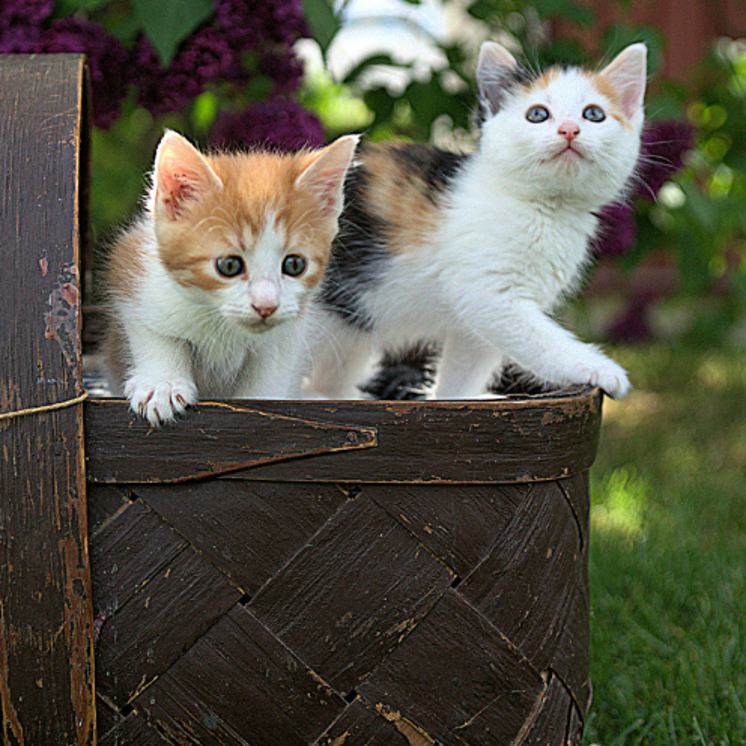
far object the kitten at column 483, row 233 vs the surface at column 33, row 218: the kitten at column 483, row 233
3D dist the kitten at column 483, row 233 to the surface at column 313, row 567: 18.2 cm
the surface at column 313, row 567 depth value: 59.6 cm
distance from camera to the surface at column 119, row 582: 59.5 cm
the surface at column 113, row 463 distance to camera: 58.6 cm
